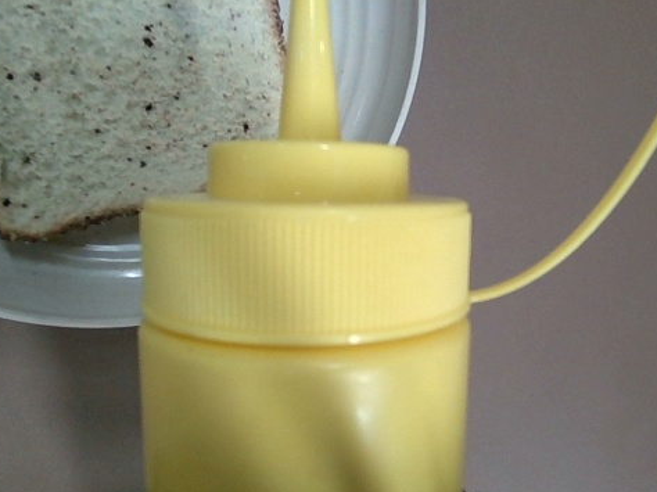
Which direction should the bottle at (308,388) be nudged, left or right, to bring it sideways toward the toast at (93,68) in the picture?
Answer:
left
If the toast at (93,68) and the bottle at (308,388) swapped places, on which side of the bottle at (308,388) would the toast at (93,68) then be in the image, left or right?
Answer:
right
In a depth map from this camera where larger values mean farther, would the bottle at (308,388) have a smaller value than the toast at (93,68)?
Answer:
yes
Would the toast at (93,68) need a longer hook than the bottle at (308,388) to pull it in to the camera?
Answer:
yes
